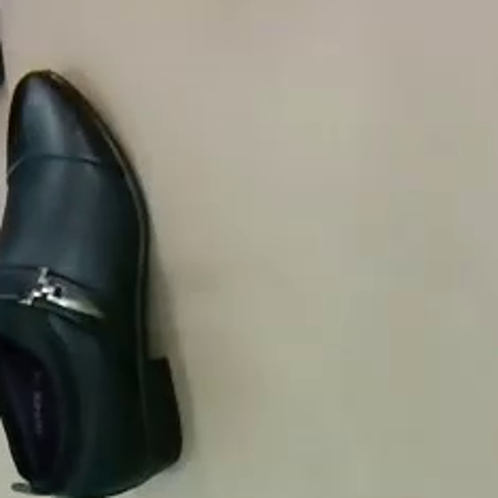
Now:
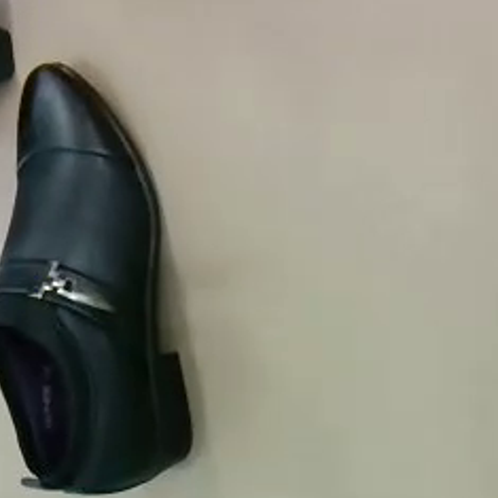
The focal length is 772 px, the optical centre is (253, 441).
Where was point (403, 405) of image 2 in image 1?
[392, 410]
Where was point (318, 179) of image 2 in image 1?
[306, 184]
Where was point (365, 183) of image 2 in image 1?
[353, 188]
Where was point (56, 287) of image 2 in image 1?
[45, 293]
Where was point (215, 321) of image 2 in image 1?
[204, 326]
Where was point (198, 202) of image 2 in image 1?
[187, 208]
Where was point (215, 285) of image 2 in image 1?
[204, 290]
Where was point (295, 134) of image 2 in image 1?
[283, 140]
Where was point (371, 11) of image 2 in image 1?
[358, 17]
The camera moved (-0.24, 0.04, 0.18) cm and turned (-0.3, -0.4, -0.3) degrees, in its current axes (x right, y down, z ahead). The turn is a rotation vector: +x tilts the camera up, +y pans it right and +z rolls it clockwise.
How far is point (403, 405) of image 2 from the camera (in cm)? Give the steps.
In image 1: (392, 410)
Lens distortion: small
Corrected for the turn = (392, 410) rotated by (0.3, 0.4, 0.3) degrees = (398, 407)
Parallax in x = 398 - 403 = -5 px, too small to triangulate
Estimated depth ≈ 38.0 cm
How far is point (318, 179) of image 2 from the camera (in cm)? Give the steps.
In image 1: (306, 184)
Lens distortion: too large to triangulate
Estimated depth ≈ 37.4 cm
